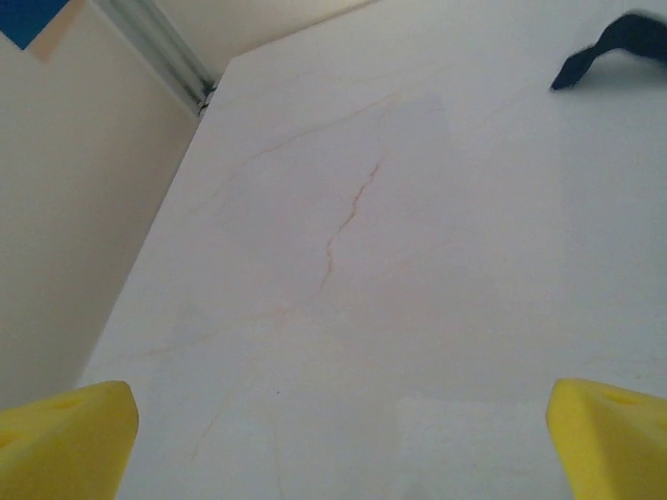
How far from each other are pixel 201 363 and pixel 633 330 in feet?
0.71

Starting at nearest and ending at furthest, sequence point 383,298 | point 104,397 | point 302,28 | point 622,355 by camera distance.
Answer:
point 104,397 < point 622,355 < point 383,298 < point 302,28

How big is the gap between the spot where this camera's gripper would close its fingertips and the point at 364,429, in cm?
9.9

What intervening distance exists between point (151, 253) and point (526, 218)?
0.27 m

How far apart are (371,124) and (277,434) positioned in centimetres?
21.0

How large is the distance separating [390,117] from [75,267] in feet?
0.96

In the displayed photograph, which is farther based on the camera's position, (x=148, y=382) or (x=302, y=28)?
(x=302, y=28)

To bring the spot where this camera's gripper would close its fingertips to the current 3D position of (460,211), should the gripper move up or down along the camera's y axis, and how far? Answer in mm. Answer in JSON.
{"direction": "up", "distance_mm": 55}

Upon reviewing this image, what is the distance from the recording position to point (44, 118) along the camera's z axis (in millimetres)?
344

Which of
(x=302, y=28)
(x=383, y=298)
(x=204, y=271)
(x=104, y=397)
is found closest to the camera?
(x=104, y=397)

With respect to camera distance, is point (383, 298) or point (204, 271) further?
point (204, 271)

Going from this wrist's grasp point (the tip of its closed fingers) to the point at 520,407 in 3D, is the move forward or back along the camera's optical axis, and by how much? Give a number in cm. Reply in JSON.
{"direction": "forward", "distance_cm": 6.6}

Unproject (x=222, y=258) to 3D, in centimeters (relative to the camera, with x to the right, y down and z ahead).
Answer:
(-7.8, 0.7, 28.6)

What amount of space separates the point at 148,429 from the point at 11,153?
0.25 metres

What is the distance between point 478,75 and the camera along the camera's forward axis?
27.2 cm

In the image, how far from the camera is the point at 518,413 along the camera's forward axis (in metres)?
0.16

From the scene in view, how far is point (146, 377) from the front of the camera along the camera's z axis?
0.840ft

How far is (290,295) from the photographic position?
24.1cm

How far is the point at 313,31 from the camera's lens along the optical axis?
0.41 metres

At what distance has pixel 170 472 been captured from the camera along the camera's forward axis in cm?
21.2

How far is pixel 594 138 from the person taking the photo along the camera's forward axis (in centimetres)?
20.9

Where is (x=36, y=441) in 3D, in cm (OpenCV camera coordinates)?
(-4.9, 3.2, 6.7)

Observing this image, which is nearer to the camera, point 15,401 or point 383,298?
point 383,298

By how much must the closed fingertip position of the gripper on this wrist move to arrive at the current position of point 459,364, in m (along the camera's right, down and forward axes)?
(0.053, 0.015, 0.085)

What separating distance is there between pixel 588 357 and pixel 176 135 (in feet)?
1.48

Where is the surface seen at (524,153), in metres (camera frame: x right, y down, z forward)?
(0.104, -0.052, 0.223)

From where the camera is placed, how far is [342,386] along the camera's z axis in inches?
7.73
